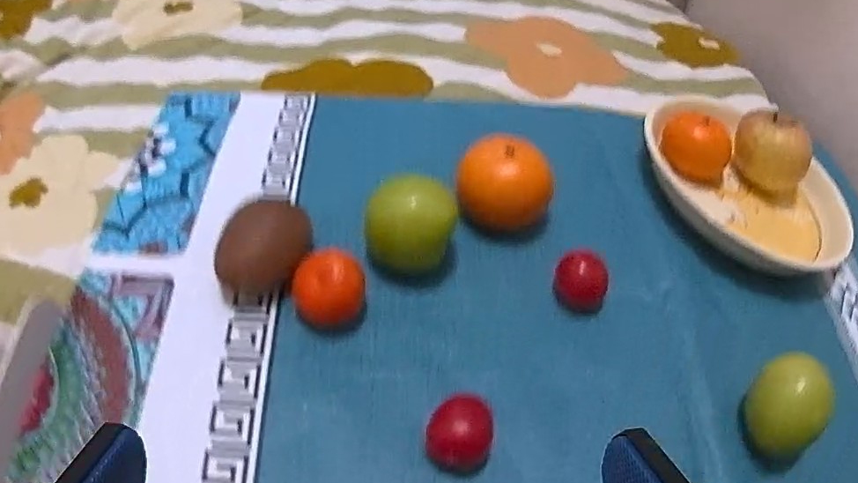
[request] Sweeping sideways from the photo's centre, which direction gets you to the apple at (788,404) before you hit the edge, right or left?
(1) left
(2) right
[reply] 2
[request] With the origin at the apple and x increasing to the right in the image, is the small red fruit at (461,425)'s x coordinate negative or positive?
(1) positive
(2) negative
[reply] 2
